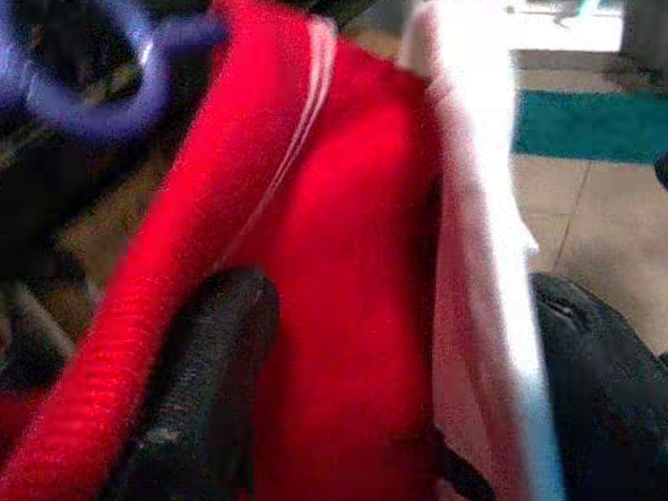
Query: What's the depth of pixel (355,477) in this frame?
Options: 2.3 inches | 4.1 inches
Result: 4.1 inches
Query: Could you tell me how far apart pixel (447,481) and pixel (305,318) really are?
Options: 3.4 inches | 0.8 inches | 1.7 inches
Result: 1.7 inches
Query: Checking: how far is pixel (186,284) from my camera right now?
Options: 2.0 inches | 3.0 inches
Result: 3.0 inches
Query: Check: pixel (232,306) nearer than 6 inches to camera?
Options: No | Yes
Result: Yes
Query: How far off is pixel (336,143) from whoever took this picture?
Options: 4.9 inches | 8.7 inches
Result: 4.9 inches
